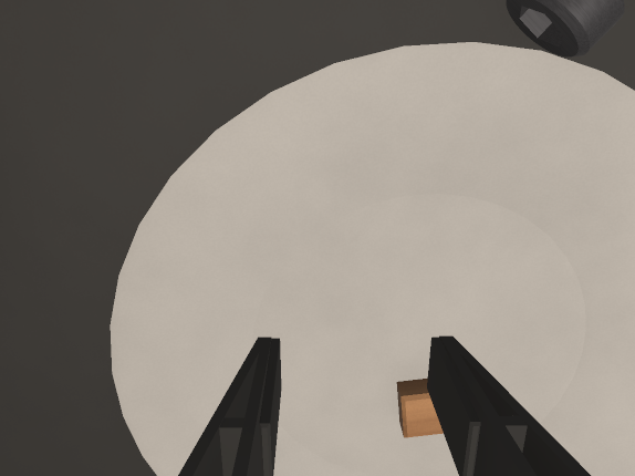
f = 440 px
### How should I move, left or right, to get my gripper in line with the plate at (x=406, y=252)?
right

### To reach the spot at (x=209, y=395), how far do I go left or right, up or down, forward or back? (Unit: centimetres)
left: 5.3, down: 6.5 and forward: 6.6

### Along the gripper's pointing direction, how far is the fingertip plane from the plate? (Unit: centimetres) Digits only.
7.2

